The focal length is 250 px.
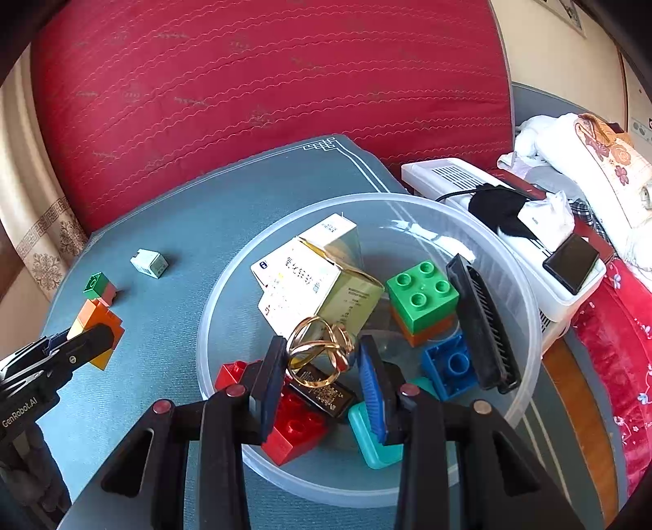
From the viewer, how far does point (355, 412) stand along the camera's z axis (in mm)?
117

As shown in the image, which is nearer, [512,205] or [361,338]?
[361,338]

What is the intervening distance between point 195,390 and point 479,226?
0.25m

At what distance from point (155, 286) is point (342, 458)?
275 millimetres

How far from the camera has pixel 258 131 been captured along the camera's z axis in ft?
1.79

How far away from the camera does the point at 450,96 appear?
550mm

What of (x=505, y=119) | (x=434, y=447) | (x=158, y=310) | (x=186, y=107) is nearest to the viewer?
(x=434, y=447)

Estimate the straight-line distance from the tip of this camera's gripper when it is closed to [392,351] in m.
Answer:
0.05

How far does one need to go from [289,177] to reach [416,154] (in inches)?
19.31

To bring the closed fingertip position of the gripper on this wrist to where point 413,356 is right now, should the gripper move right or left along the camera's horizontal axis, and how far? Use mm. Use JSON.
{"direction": "right", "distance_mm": 57}

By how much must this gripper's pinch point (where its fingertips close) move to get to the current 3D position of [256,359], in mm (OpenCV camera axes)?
(-47, 20, 38)

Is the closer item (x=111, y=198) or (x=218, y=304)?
(x=218, y=304)

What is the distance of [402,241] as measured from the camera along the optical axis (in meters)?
0.21

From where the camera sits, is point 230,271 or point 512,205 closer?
point 230,271

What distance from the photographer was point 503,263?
0.14m

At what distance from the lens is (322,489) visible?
3.19 inches

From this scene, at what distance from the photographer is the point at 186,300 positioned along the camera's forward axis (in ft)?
0.76

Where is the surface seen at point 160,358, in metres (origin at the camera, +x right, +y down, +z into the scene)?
(-0.146, 0.072, 0.186)

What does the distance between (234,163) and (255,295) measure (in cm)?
46.0

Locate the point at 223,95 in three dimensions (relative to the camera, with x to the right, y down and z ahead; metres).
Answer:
(-0.242, -0.460, 0.467)

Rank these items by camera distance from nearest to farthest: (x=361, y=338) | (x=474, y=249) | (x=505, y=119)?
1. (x=361, y=338)
2. (x=474, y=249)
3. (x=505, y=119)

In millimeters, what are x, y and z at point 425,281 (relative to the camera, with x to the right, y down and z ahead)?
(59, 1, 132)

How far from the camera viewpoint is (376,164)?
0.35m

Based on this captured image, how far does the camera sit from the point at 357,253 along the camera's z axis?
0.18 m

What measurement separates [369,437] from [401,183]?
2.299ft

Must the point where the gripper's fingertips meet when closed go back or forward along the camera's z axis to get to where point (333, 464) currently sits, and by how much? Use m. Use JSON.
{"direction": "back", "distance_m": 0.021}

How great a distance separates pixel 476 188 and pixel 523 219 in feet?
0.48
